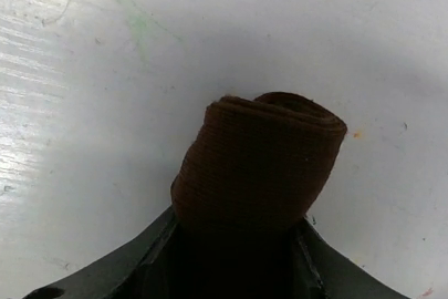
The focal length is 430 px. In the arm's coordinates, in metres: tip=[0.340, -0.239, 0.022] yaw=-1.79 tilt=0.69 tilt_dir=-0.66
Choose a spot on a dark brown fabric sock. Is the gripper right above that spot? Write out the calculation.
Dark brown fabric sock: pixel (259, 162)
Spot straight below the gripper: (236, 216)
Gap right in the image ~ -0.002 m
Gap up in the image ~ 0.027 m
Image right, in the arm's axes = (cos(yaw), sin(yaw)) = (cos(-1.79), sin(-1.79)) = (-0.217, -0.976)
Image up, in the arm's axes = (-sin(yaw), cos(yaw)) = (0.976, -0.217)
Move = gap right * image right + gap up * image up = -0.002 * (-0.217, -0.976) + 0.027 * (0.976, -0.217) = (0.027, -0.004) m
New position = tip + move = (0.340, -0.239) + (0.027, -0.004) = (0.367, -0.243) m
Distance to move = sqrt(0.027**2 + (-0.004)**2) = 0.027 m
Lined up (within 0.02 m)? 0.027 >= 0.02, so no
